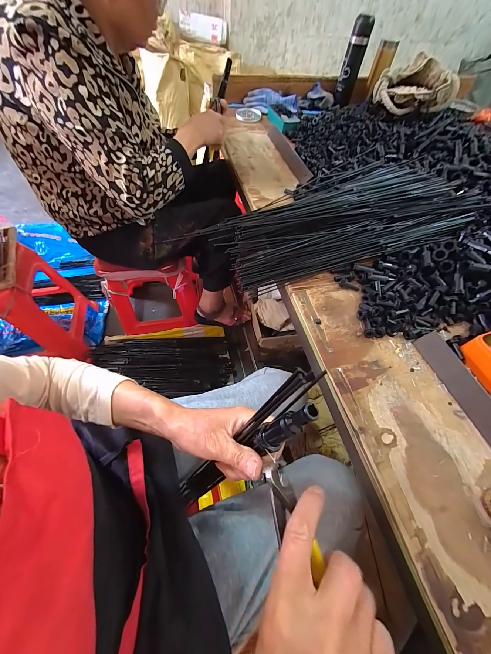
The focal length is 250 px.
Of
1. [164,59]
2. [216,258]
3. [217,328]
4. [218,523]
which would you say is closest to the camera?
[218,523]

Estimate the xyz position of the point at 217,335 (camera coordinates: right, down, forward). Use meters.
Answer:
(-0.135, 0.041, 1.213)

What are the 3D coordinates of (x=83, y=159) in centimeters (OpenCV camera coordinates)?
(-32.1, -33.2, 49.2)

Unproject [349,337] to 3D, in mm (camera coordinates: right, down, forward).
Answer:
(182, 18, 433)

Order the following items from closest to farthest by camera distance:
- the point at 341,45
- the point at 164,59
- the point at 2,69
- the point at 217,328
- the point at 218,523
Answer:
the point at 218,523 → the point at 2,69 → the point at 217,328 → the point at 164,59 → the point at 341,45

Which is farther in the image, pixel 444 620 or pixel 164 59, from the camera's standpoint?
pixel 164 59

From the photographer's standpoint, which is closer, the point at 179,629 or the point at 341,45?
the point at 179,629

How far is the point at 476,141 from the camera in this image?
2.341 feet

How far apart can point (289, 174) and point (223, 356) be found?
29.95 inches

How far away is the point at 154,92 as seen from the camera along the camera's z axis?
4.714 feet

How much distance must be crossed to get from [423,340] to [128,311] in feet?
3.20

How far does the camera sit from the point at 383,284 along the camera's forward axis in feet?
1.59

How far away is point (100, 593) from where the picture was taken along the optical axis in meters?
0.32

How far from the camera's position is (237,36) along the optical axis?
1.72 meters

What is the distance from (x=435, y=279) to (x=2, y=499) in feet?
2.10

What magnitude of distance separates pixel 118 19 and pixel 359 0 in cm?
235.8

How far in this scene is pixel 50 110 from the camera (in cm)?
45.1

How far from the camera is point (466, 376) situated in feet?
1.28

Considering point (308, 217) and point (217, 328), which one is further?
point (217, 328)

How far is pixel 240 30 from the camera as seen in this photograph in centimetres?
171.2

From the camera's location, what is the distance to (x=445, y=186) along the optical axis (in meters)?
0.60

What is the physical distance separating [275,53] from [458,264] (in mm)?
2486

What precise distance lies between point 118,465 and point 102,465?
0.03m
